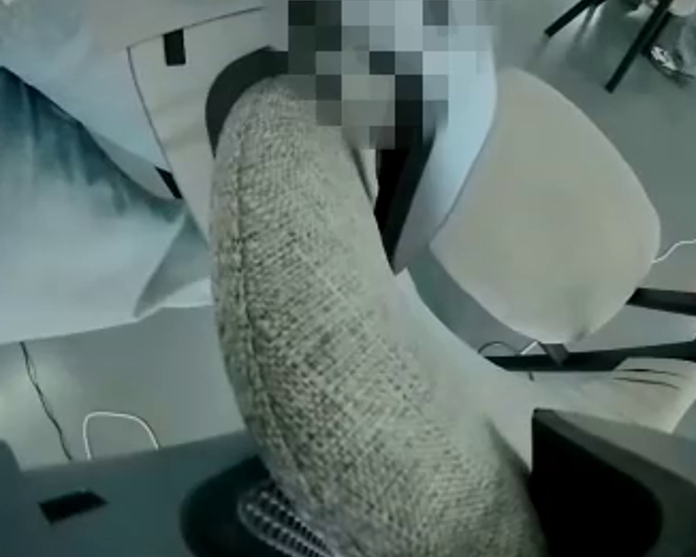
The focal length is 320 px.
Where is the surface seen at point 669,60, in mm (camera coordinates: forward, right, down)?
(823, 1483, -1101)

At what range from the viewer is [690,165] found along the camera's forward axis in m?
0.79

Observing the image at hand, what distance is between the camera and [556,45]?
34.54 inches

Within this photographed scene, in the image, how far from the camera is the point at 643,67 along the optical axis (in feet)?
2.75

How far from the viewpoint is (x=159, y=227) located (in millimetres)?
407

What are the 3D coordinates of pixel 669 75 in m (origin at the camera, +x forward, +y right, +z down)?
(0.823, 1.443, -0.991)

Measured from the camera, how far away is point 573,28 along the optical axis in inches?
34.58

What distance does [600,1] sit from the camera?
2.039 ft

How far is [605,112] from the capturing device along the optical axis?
841 millimetres

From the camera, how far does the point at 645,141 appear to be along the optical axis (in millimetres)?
818

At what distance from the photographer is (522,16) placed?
900 millimetres
